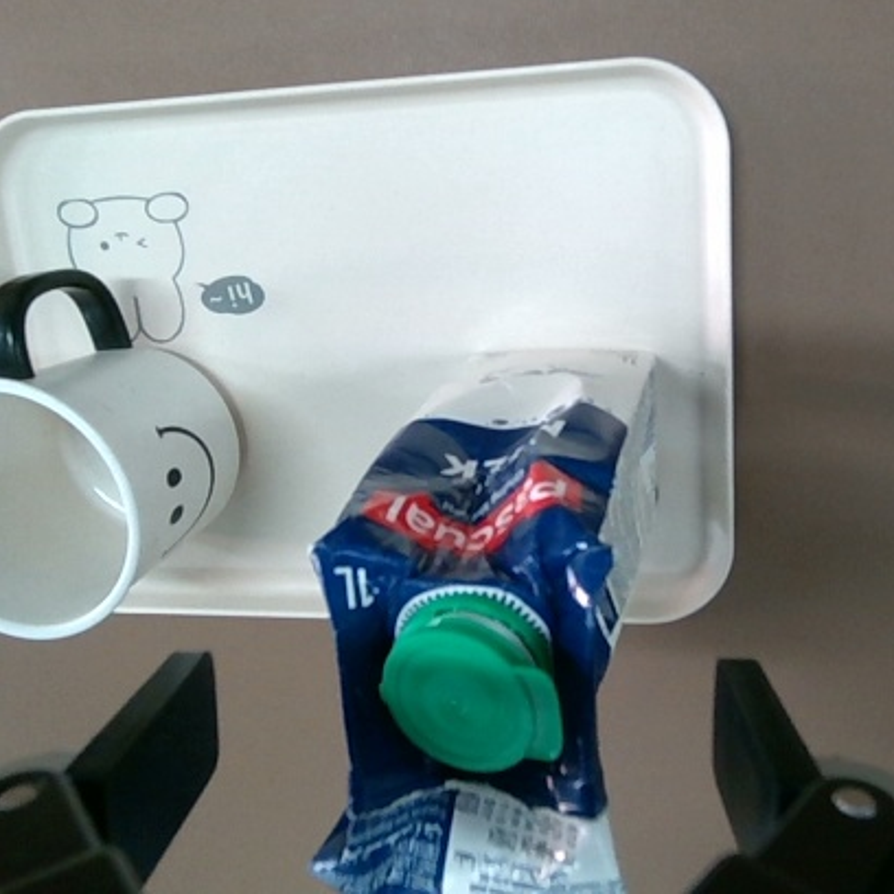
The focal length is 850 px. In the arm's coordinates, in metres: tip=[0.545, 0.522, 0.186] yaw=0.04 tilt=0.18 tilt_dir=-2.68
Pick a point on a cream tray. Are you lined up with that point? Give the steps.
Cream tray: at (480, 213)
Spot straight below the gripper: (473, 680)
Error right in the image ≈ -0.034 m
Error up in the image ≈ 0.088 m
Image right, in the arm's axes = (cos(yaw), sin(yaw)) = (cos(0.04), sin(0.04)) = (0.999, 0.040)
Image up, in the arm's axes = (-sin(yaw), cos(yaw)) = (-0.040, 0.999)
Move = error right × image right + error up × image up = -0.034 × (0.999, 0.040) + 0.088 × (-0.040, 0.999) = (-0.037, 0.087) m
Goal = tip + move = (0.545, 0.522) + (-0.037, 0.087) = (0.508, 0.609) m
Length of the move = √((-0.037)² + 0.087²) = 0.095 m
Lined up (within 0.02 m)? 0.095 ≥ 0.02, so no
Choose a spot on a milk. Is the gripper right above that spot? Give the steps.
Milk: at (505, 498)
Spot straight below the gripper: (473, 680)
Error right in the image ≈ 0.002 m
Error up in the image ≈ 0.028 m
Image right, in the arm's axes = (cos(yaw), sin(yaw)) = (cos(0.04), sin(0.04)) = (0.999, 0.040)
Image up, in the arm's axes = (-sin(yaw), cos(yaw)) = (-0.040, 0.999)
Move = error right × image right + error up × image up = 0.002 × (0.999, 0.040) + 0.028 × (-0.040, 0.999) = (0.001, 0.028) m
Goal = tip + move = (0.545, 0.522) + (0.001, 0.028) = (0.546, 0.550) m
Length of the move = √(0.001² + 0.028²) = 0.028 m
Lined up (within 0.02 m)? 0.028 ≥ 0.02, so no
